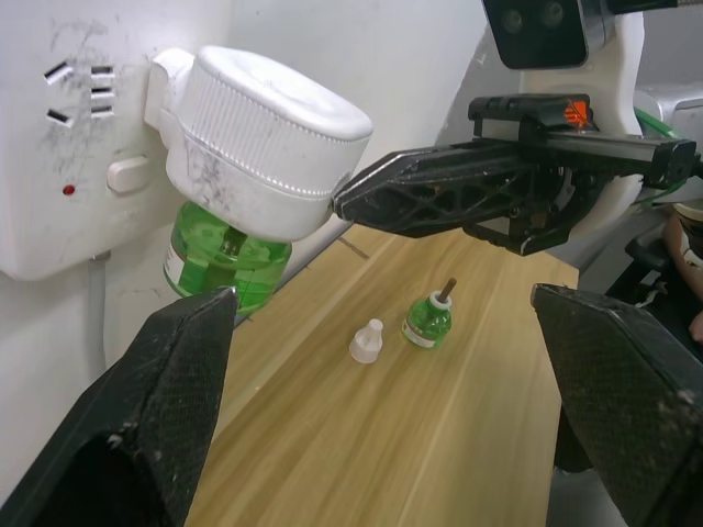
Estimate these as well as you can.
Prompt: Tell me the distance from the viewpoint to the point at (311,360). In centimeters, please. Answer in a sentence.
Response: The distance from the camera to the point at (311,360) comes out to 36.6 centimetres.

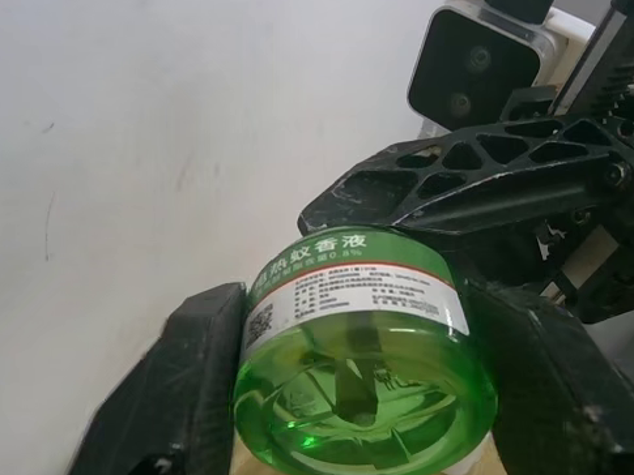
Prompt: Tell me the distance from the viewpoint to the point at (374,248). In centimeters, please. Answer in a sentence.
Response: The distance from the camera to the point at (374,248) comes out to 8.5 centimetres.

